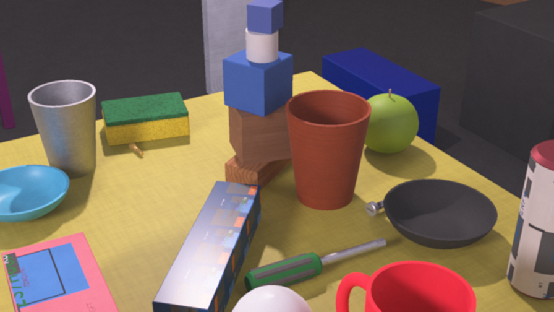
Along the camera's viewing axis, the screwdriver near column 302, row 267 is 629 millimetres out.
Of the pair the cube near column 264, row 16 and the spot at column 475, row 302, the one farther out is the cube near column 264, row 16.
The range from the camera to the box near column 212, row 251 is 615 millimetres.
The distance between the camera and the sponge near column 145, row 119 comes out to 859 millimetres.
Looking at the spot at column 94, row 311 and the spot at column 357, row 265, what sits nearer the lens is the spot at column 94, row 311.
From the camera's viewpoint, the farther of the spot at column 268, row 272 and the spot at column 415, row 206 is the spot at column 415, row 206.
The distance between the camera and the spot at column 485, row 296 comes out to 625 millimetres.
